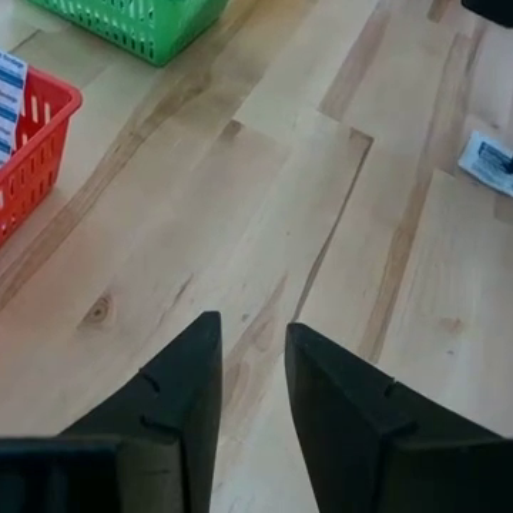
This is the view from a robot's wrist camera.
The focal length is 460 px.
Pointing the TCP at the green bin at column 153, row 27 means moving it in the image up.
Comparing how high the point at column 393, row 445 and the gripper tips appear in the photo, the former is lower.
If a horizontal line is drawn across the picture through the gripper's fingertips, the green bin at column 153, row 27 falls above it.
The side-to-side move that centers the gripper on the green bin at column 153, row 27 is 4.5 cm to the left.
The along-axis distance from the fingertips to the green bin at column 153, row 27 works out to 21.3 cm.
